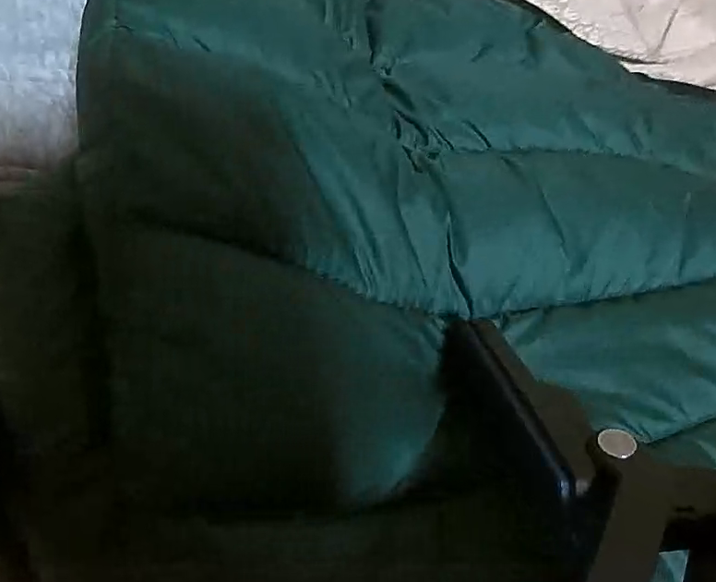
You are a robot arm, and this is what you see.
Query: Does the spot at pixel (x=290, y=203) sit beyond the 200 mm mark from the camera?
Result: No.
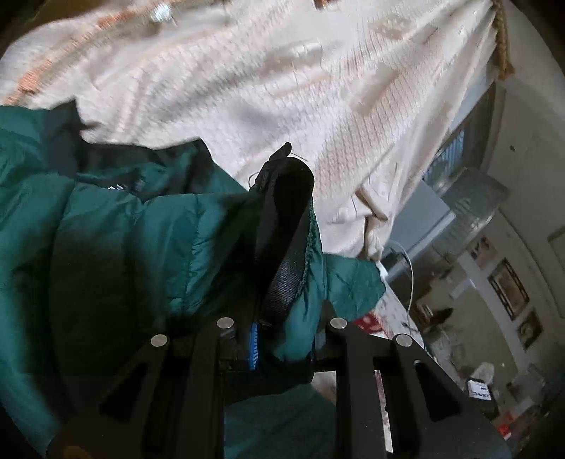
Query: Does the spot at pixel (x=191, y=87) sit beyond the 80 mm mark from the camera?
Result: Yes.
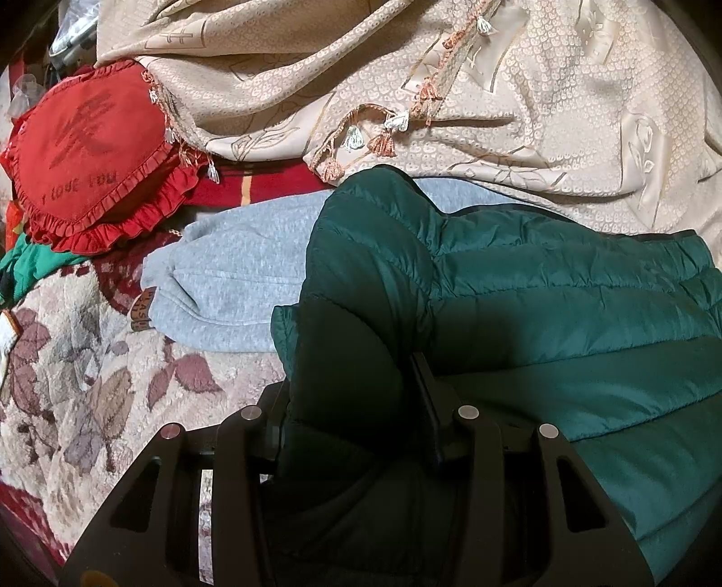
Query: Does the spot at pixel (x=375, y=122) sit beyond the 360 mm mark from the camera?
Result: No.
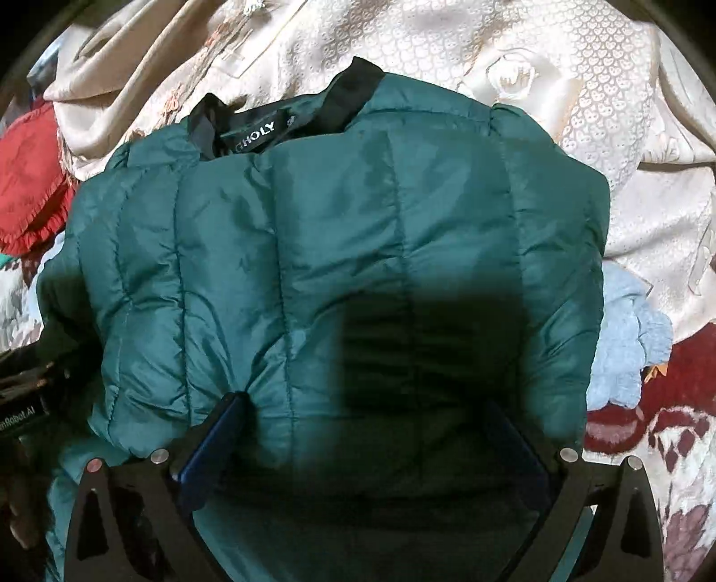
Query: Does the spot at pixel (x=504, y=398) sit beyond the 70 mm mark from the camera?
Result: Yes.
